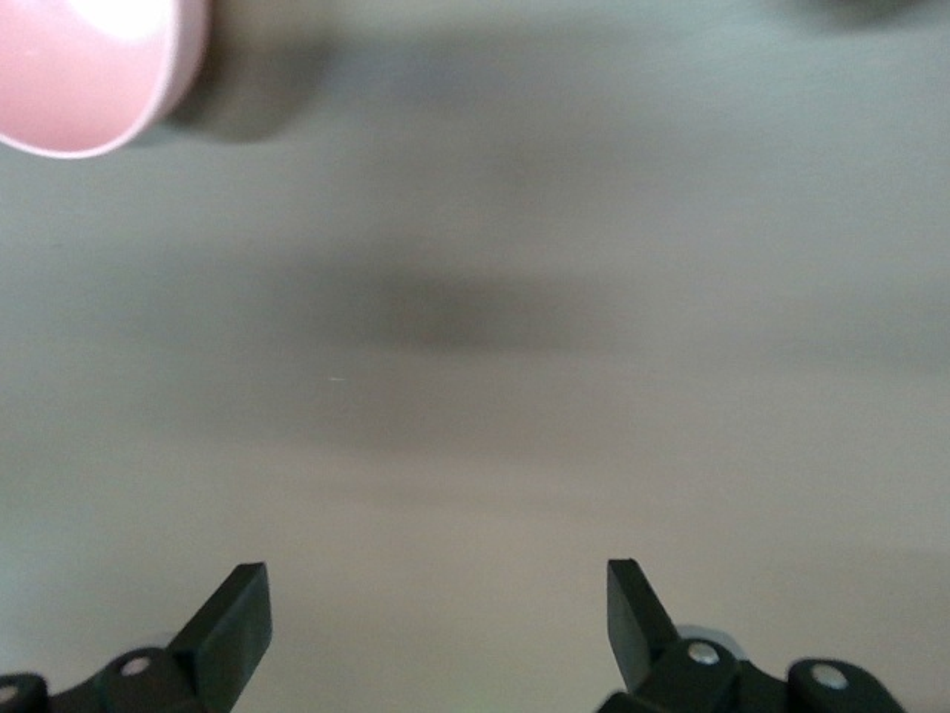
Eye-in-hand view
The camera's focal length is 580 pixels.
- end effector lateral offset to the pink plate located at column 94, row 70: 17.0 centimeters to the left
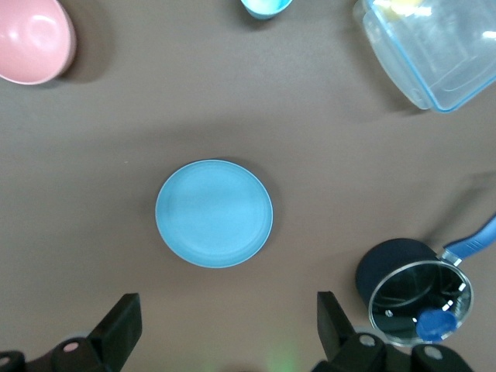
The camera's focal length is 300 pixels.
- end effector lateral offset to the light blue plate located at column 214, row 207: 4.9 centimeters to the left
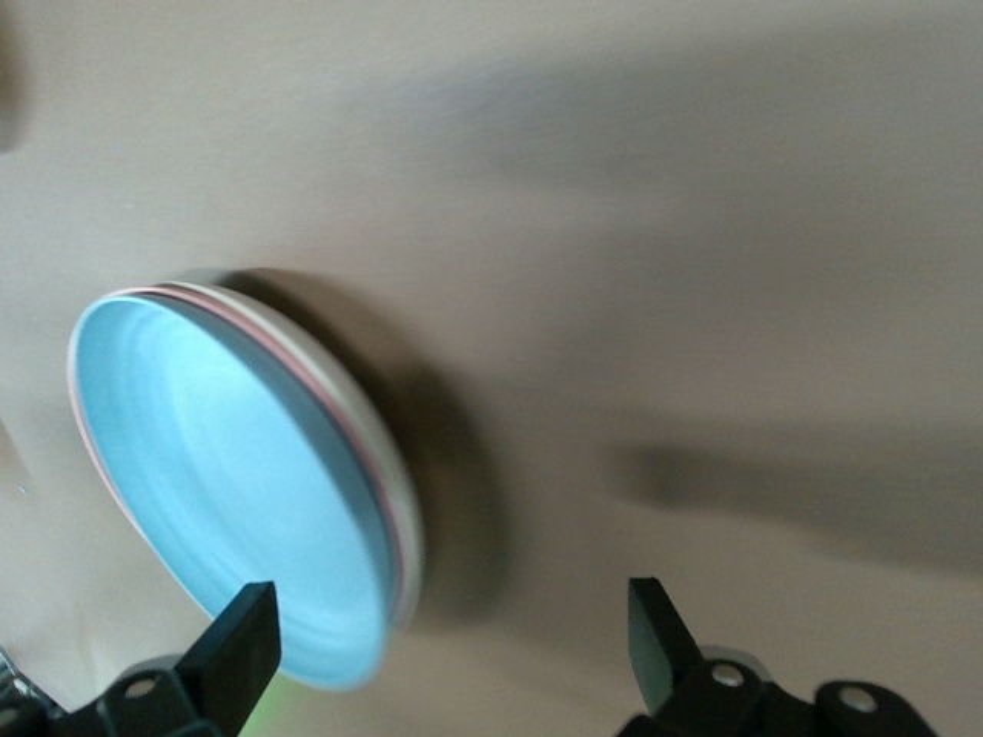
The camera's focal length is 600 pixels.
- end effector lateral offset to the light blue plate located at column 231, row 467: 12.2 centimeters to the left
